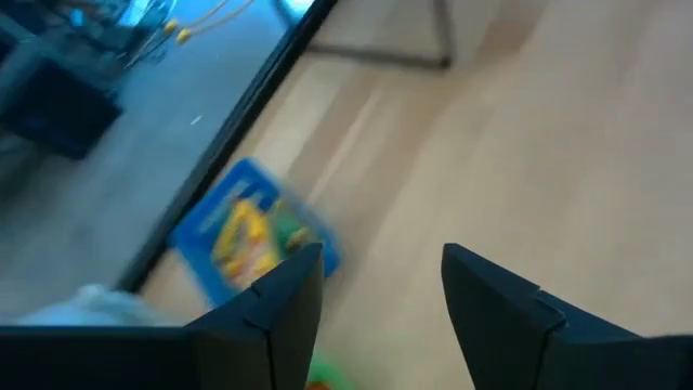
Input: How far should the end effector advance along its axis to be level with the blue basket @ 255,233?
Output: Estimated 20.8 cm.
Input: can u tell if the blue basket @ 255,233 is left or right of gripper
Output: From what I can see, left.
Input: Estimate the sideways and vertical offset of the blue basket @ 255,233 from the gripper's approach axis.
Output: The gripper should go 10.2 cm left and 9.1 cm down.
